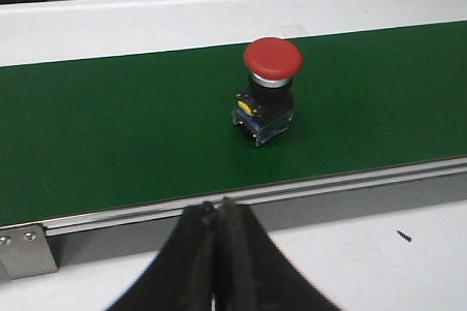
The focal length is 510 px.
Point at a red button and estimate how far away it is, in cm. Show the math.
Position in the image: (275, 59)
Edges: (244, 51), (301, 65)
Size in pixels = √((301 - 244)² + (65 - 51)²) = 59 px
True size ≈ 3.8 cm
Distance from the camera = focal length · true size / size in pixels = 510 · 3.8 / 59 = 32.8 cm
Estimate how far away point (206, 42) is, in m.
0.55
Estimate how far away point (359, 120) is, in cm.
39.8
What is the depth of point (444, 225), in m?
0.42
